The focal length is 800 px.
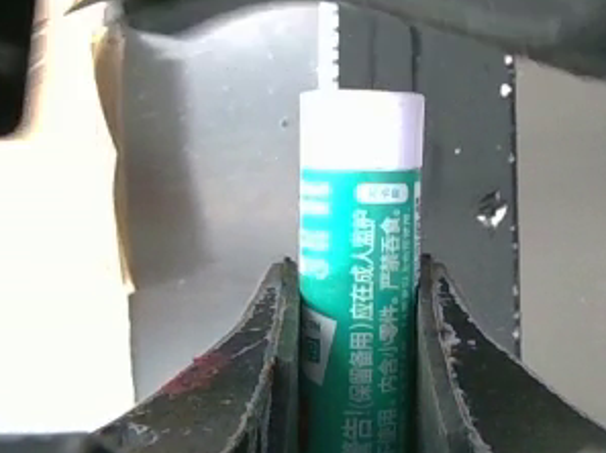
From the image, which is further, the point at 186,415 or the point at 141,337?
the point at 141,337

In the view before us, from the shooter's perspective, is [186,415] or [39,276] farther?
[39,276]

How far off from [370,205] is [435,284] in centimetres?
2.2

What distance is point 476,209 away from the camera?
436 mm

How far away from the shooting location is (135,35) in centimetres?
60.2

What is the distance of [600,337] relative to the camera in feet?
1.30

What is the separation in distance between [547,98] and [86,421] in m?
0.40

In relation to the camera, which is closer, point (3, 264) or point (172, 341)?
point (172, 341)

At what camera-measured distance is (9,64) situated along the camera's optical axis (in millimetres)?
195

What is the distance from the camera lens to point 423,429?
0.12 metres

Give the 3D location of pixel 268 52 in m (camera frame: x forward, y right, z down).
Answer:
(0.527, -0.022, -0.115)

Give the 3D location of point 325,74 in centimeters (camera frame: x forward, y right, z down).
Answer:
(49.8, 1.5, -9.5)

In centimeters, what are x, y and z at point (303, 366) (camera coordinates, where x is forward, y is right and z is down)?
(12.7, 0.0, 2.2)

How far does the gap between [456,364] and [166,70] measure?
1.671 ft

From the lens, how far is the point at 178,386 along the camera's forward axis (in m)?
0.10

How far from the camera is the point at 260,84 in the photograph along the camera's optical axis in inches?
20.86

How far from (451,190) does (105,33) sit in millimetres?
301

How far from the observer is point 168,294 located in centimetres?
57.2

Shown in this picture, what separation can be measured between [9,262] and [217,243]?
0.19 meters

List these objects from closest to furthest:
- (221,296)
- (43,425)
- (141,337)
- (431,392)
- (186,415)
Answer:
(186,415) < (431,392) < (221,296) < (141,337) < (43,425)

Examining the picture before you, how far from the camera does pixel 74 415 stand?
615 mm

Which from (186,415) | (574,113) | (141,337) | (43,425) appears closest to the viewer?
(186,415)

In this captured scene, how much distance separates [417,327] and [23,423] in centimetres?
58.3
